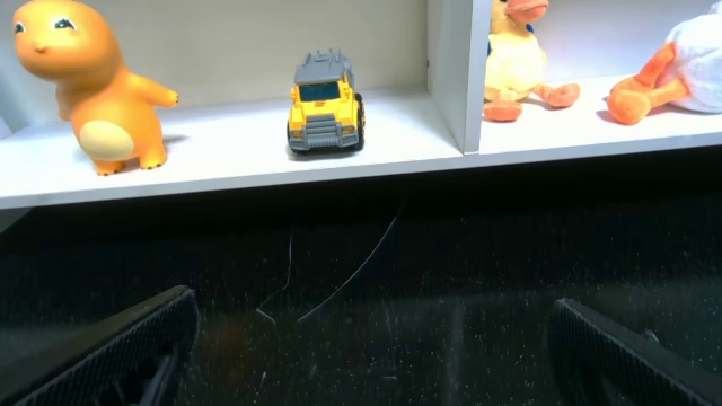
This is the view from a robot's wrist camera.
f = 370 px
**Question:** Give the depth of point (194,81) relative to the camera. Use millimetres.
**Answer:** 457 millimetres.

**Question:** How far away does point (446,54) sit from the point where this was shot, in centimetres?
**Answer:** 33.5 centimetres.

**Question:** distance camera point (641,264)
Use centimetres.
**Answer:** 30.7 centimetres.

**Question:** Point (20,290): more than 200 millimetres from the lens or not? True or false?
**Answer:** True.

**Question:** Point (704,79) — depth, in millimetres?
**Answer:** 306 millimetres.

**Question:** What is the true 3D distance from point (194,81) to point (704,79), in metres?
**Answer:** 0.521 metres.

